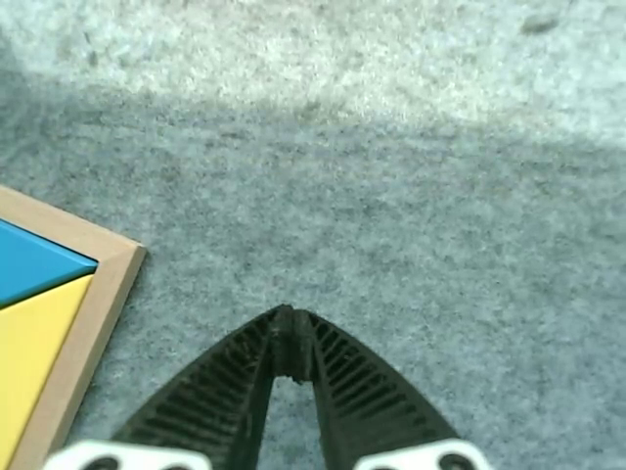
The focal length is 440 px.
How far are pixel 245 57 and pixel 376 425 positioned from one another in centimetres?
13.2

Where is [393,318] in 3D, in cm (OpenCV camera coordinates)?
(2.3, 2.8, 15.0)

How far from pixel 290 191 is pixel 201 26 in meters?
0.069

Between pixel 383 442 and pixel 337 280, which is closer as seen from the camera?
pixel 383 442

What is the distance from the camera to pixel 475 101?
0.154 metres

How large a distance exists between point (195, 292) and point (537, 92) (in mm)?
138

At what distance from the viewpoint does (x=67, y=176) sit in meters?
0.159

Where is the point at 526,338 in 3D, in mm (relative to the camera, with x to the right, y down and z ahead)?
(67, 34, 148)

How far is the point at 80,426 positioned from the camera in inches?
5.99

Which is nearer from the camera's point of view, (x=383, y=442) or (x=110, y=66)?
(x=383, y=442)

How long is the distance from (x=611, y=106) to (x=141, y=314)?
0.178 m

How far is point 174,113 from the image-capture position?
159mm

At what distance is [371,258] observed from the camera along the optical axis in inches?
5.99

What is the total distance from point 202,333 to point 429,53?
126mm

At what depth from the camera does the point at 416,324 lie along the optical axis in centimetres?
15.0

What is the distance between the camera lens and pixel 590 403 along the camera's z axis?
0.146 metres

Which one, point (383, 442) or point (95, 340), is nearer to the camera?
point (383, 442)

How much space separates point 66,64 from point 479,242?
0.531ft

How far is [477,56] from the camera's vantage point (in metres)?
0.155

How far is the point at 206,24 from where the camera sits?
0.528ft

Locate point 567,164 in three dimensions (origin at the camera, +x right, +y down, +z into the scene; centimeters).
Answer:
(8.3, -2.4, 15.2)
